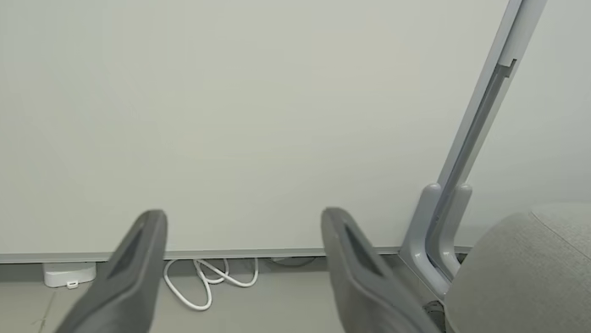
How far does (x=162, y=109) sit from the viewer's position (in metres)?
0.632

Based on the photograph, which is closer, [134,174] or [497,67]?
[134,174]

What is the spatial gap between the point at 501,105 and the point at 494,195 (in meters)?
0.217

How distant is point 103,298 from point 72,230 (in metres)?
0.700

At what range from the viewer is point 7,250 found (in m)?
0.652

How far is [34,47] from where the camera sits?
54.1 cm

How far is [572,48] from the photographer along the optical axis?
2.660 feet

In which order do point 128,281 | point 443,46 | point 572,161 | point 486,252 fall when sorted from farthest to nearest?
1. point 572,161
2. point 443,46
3. point 486,252
4. point 128,281

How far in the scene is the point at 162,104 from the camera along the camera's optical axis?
0.630 m

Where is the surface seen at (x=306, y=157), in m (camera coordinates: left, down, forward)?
(-0.021, -0.016, 0.752)

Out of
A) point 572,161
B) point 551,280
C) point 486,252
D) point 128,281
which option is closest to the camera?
point 128,281

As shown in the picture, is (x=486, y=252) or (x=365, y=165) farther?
(x=365, y=165)

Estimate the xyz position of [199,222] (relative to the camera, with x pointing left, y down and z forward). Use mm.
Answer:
(176, 104, 745)

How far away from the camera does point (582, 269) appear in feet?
1.661

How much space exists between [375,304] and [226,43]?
23.55 inches

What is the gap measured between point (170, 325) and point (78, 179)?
0.974ft

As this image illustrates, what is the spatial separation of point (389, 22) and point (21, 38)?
0.543 metres

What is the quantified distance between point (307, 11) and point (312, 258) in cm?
54.4

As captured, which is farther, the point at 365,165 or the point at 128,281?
the point at 365,165

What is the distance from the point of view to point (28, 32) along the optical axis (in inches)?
20.89

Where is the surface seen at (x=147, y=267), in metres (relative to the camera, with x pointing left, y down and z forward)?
(0.031, 0.021, 0.082)

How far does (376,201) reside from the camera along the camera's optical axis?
849 millimetres

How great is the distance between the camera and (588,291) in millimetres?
486
